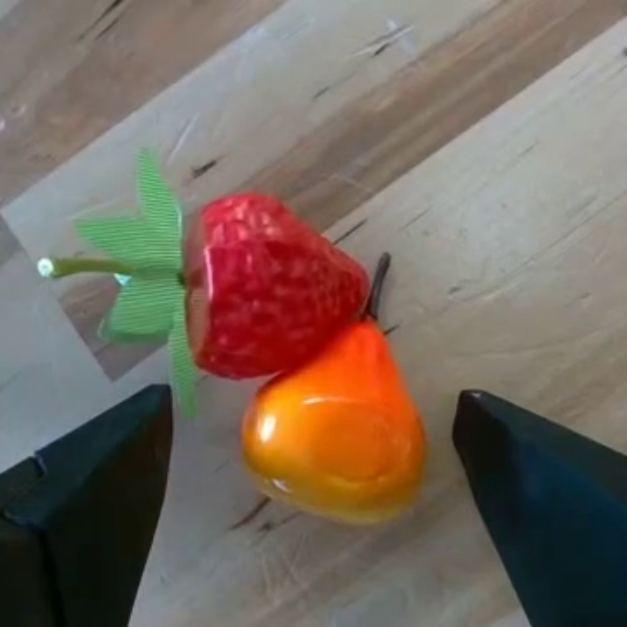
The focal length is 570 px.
1. Considering only vertical motion in the image, which direction moves the gripper away from the red strawberry at (276, 288)?
a) up
b) down
b) down
2. Direction in the image for moving the red strawberry at (276, 288) to the orange pear? Select up or down.
a) down
b) up
a) down
